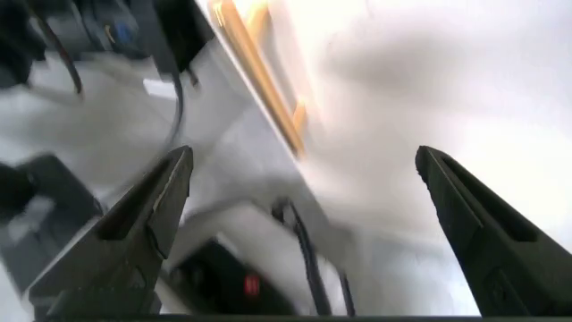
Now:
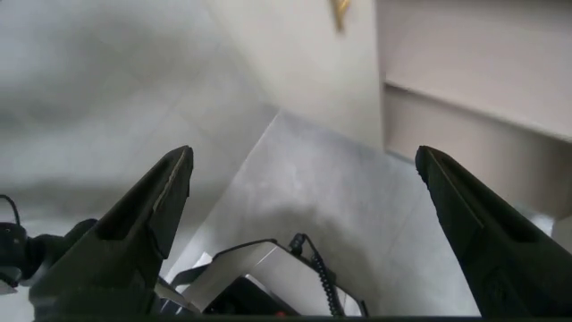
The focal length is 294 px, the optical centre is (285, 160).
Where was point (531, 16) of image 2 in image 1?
out of view
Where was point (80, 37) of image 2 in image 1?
out of view
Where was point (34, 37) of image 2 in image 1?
out of view
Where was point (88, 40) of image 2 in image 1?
out of view
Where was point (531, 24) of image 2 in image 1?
out of view
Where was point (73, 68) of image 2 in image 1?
out of view
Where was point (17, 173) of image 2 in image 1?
out of view
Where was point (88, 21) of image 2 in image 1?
out of view
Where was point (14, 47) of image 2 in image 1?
out of view
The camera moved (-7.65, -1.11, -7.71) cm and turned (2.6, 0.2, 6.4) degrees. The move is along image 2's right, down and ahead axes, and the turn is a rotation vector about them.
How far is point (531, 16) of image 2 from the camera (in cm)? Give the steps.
Match in image 1: out of view, so can't triangulate
Depth by eye: about 48.4 cm
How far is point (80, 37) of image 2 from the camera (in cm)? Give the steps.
Match in image 1: out of view, so can't triangulate
Depth by eye: about 49.0 cm
